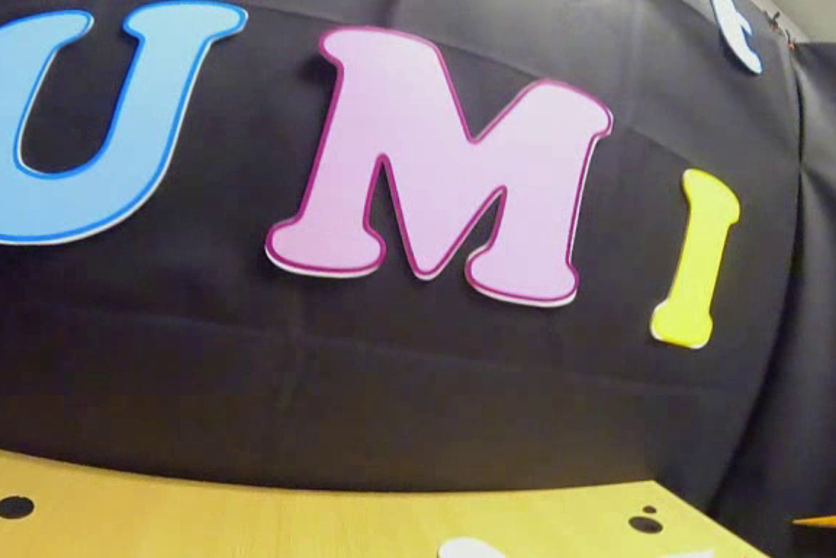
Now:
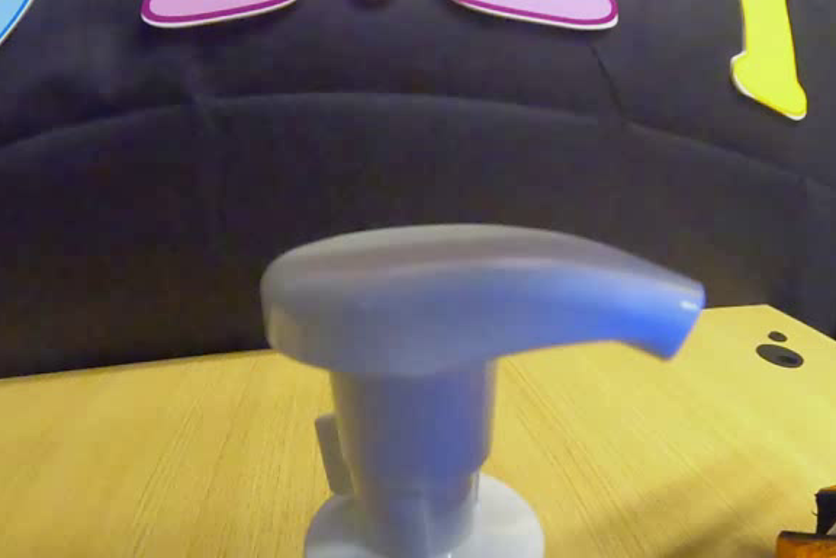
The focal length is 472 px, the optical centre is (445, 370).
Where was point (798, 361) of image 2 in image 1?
[659, 529]
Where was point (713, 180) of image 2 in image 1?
[616, 404]
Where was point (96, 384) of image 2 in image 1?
[157, 496]
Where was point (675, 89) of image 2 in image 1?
[602, 341]
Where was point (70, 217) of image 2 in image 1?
[165, 374]
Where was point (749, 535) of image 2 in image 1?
out of view
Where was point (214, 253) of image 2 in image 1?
[272, 428]
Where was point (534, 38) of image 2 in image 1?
[515, 311]
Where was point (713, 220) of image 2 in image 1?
[612, 430]
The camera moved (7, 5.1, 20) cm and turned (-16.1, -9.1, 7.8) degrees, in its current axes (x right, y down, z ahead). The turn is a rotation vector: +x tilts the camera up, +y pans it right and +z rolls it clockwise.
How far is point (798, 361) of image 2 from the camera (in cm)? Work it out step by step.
Match in image 1: (659, 529)
Lens distortion: too large to triangulate
Depth ≈ 37.2 cm
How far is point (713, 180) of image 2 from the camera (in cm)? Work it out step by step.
Match in image 1: (616, 404)
Lens distortion: too large to triangulate
Depth ≈ 35.7 cm
